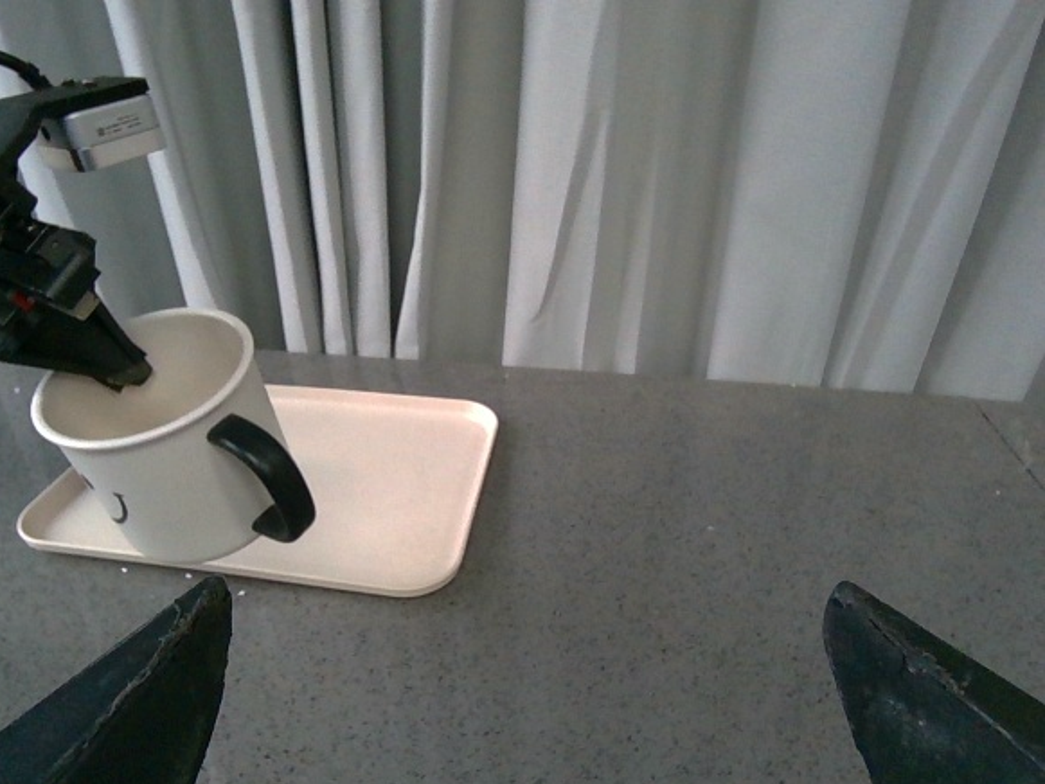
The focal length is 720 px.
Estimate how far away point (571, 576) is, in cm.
44.8
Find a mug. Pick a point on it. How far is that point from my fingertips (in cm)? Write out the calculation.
Where the fingertips would meet: pixel (526, 601), depth ≈ 10.0 cm
Mug: pixel (184, 457), depth ≈ 30.2 cm
Forward = object depth - fingertip depth = 30.2 - 10.0 = 20.2 cm
Right of the fingertips ≈ -12.9 cm
Down from the fingertips ≈ -1.5 cm
Straight-line distance = √(forward² + right² + down²) = √(20.2² + (-12.9)² + (-1.5)²) = 24.0 cm
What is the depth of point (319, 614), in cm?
42.3
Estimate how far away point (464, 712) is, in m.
0.364
